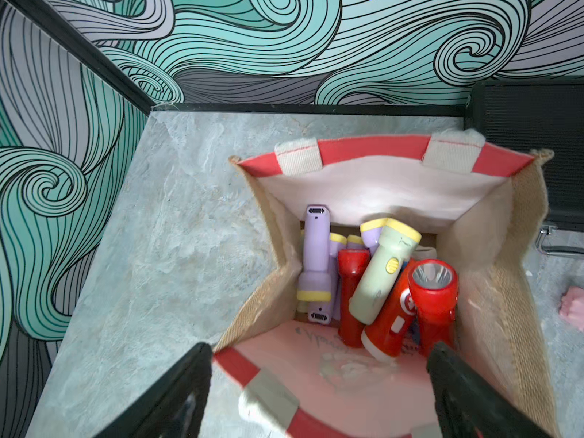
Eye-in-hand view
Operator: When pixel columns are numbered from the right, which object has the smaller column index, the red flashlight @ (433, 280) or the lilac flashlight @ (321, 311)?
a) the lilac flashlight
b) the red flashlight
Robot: b
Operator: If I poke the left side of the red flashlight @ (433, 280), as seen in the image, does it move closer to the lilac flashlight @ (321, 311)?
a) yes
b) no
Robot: b
